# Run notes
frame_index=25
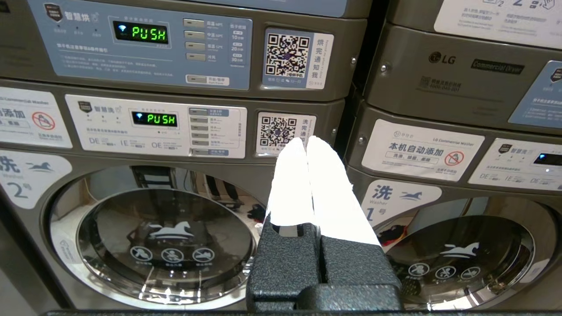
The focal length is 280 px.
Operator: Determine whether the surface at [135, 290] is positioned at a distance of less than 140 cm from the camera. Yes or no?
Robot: Yes.
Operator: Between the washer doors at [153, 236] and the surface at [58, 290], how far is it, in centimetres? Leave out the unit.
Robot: 46.2
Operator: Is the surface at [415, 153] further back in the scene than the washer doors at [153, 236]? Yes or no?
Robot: No.
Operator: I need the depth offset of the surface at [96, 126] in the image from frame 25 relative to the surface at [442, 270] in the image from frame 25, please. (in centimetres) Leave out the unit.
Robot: -28.0
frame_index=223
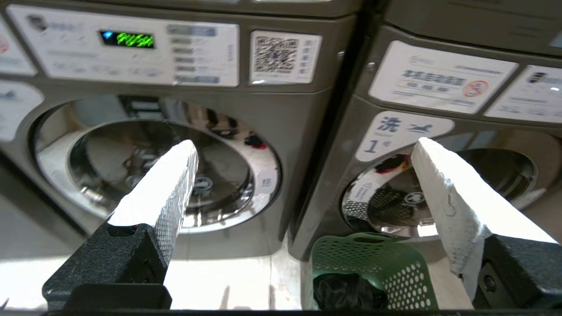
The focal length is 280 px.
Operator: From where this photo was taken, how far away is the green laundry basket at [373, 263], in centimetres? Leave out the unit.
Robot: 104.9
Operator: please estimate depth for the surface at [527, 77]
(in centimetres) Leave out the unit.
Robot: 43.7
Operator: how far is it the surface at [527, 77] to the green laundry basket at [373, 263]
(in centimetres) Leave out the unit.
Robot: 79.9
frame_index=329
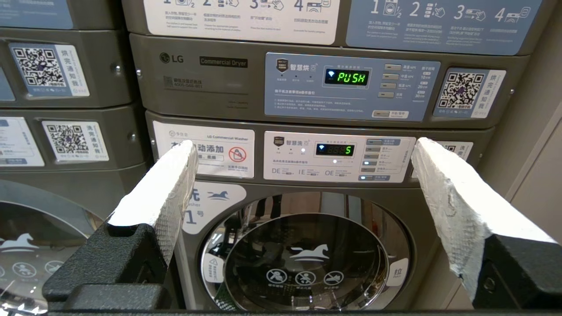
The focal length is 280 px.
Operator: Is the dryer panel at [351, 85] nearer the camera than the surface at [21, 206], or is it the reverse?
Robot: dryer panel at [351, 85]
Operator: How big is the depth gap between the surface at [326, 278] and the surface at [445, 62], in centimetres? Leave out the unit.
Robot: 28.3
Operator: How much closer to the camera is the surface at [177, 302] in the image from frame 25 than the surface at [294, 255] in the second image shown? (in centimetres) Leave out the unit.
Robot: 40.8
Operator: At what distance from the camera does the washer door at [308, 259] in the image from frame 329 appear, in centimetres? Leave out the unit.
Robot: 70.4
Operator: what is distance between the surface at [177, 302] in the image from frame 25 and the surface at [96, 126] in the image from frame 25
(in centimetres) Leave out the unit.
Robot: 49.1
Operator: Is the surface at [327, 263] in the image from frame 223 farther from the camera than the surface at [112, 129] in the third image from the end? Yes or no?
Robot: Yes.
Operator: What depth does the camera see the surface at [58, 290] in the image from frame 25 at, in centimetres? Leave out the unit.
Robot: 84.6
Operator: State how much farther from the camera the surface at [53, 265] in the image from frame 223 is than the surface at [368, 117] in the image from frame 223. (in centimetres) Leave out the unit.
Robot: 52.7
